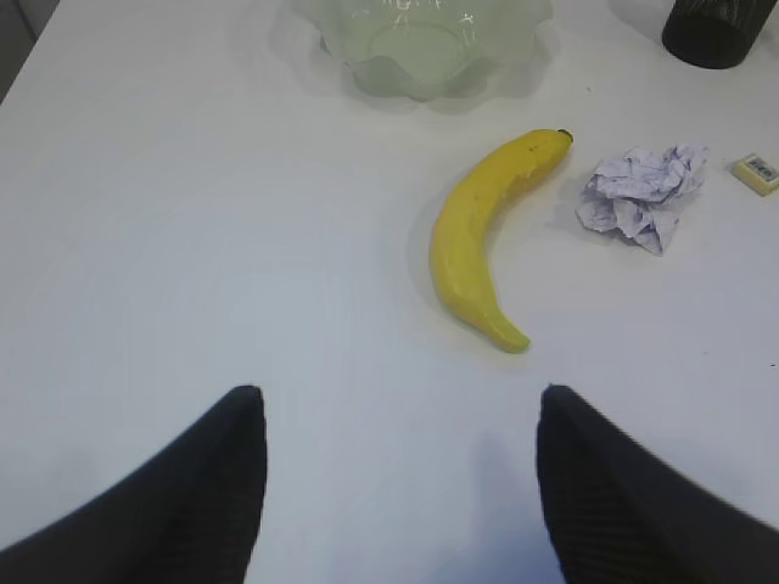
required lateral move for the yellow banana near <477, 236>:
right
